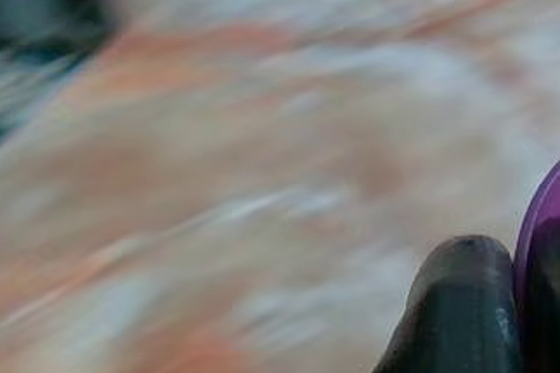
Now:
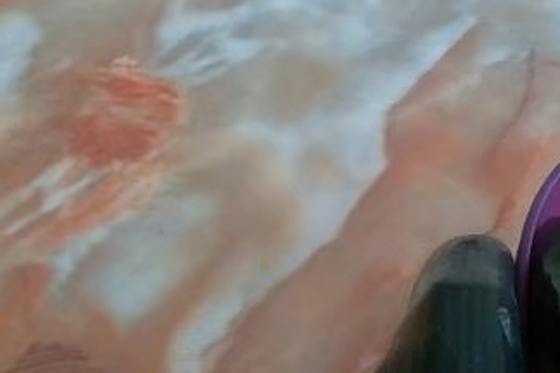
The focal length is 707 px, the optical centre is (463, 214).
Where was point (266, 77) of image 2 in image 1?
[322, 357]
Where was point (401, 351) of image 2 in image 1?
on the gripper
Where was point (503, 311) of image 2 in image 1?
on the gripper
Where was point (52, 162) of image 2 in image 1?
out of view
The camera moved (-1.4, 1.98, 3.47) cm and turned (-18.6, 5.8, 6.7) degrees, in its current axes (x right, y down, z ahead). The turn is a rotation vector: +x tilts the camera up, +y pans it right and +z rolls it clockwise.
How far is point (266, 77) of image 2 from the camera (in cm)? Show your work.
In image 1: (322, 357)
Lens distortion: small
Without the rotation = (322, 357) rotated by (18.6, -5.8, -6.7) degrees = (253, 146)
Shift in y = 146 - 77 = 69 px
Pixels from centre = 146 - 214 = -68 px
Depth = (focal length * move down - pixels from centre * move ahead) / shift = (707 * 1.98 - (-68) * 3.47) / 69 = (1399.86 - (-235.96)) / 69 = 1635.82 / 69 = 23.7 cm
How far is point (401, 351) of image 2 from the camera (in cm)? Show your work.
In image 1: it moves with the camera, so can't triangulate
Estimated depth: about 7.3 cm
